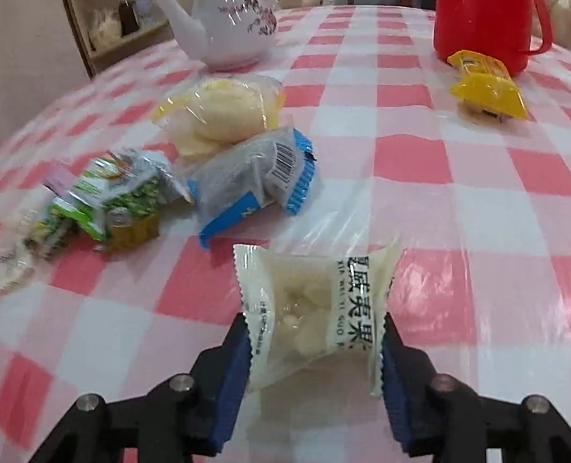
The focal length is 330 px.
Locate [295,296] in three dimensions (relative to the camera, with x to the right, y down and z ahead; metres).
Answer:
(0.003, 0.023, 0.113)

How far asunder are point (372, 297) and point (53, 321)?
20.3 centimetres

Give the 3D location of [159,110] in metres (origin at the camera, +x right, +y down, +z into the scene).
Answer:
(-0.098, -0.093, 0.229)

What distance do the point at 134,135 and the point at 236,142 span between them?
15.9 centimetres

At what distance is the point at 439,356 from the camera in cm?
12.7

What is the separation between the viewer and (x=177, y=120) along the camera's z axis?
23.2 centimetres

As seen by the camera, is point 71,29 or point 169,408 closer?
point 169,408

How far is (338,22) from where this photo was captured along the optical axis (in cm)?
55.7

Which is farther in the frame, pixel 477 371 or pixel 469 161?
pixel 469 161

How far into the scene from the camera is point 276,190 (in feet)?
0.619

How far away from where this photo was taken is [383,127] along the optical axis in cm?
25.8

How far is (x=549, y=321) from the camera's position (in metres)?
0.122

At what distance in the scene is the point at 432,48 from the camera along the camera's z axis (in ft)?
1.317

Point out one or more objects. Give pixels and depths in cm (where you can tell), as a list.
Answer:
- clear white snack packet (314, 317)
- checkered tablecloth (549, 237): 15.5 cm

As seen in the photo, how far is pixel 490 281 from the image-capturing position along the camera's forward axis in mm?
146

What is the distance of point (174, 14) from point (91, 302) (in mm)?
357

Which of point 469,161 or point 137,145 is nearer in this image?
point 469,161

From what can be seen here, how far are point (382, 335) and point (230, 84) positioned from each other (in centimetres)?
21.5
